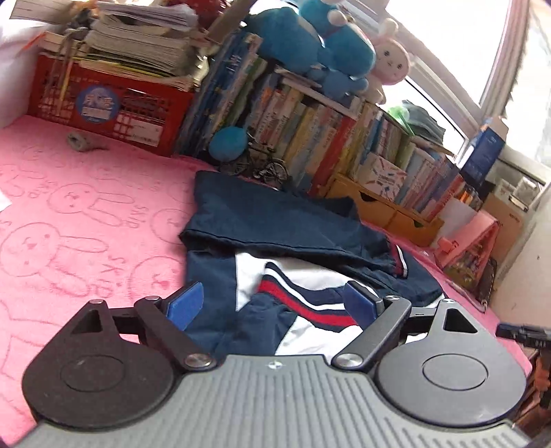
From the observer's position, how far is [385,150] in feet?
2.219

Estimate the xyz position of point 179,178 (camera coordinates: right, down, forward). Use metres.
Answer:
(-0.156, -0.073, 0.399)

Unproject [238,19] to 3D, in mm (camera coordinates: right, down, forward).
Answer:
(-69, -388, 372)

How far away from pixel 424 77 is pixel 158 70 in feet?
2.724

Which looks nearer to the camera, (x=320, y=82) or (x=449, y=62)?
(x=320, y=82)

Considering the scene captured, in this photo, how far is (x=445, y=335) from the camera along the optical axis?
0.204 feet

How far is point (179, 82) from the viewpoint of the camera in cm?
34.1

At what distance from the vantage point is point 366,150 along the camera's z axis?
2.174ft

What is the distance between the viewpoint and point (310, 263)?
0.308 meters

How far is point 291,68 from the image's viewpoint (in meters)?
0.490

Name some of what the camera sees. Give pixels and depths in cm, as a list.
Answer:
- red crate [103,100]: 37.2 cm

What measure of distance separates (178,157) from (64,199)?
273 mm

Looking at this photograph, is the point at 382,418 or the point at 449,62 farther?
the point at 449,62

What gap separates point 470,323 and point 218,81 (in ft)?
1.676

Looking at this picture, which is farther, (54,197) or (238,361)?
(54,197)

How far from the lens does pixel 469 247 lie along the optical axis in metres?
0.614

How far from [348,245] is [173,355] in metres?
0.387

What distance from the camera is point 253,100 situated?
0.492 m
